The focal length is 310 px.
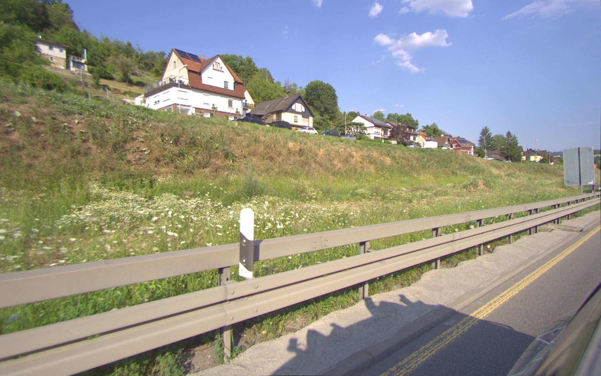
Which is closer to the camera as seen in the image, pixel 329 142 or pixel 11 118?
pixel 11 118

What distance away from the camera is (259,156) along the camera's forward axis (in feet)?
69.2

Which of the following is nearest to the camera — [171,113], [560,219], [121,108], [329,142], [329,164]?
[560,219]

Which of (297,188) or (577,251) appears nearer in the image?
(577,251)

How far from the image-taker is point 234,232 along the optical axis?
6754 mm

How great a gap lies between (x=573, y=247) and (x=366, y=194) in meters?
13.7

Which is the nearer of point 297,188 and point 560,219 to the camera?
point 560,219

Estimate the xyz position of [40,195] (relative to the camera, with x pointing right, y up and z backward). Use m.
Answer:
(-6.88, -0.27, -8.36)

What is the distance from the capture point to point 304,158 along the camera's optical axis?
25249 millimetres

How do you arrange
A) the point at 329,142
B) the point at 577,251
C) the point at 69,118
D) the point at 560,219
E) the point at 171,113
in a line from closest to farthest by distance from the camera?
the point at 577,251, the point at 560,219, the point at 69,118, the point at 171,113, the point at 329,142

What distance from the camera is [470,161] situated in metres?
59.0

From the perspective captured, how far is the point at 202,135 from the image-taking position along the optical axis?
60.5 ft

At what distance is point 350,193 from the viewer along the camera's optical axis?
63.5 ft

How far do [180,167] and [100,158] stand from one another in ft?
11.4

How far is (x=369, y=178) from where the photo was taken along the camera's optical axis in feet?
92.4

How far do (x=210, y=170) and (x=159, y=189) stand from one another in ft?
17.1

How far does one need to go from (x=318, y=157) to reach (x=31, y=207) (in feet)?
73.0

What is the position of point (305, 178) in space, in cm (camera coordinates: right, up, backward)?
(65, 40, -2139)

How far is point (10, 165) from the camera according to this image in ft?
34.6

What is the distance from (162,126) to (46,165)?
571 centimetres

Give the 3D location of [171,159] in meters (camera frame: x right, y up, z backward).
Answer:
(-6.31, 1.24, -15.71)

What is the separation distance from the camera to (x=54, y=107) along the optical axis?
14.4 m

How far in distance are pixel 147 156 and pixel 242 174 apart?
14.6 feet
